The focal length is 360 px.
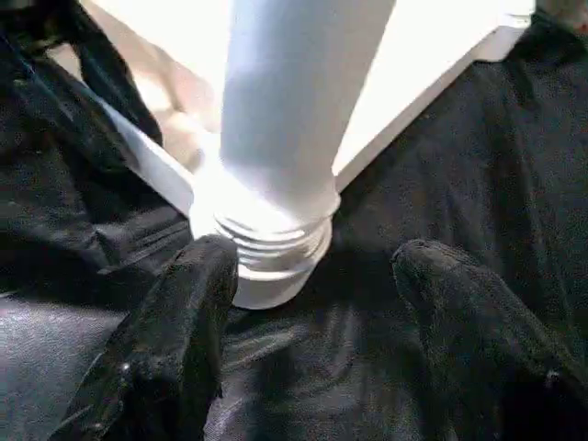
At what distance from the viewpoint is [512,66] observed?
336 mm

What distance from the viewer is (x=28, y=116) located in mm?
196

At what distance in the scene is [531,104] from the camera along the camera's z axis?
30.3 centimetres

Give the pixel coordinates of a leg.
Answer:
(294,120)
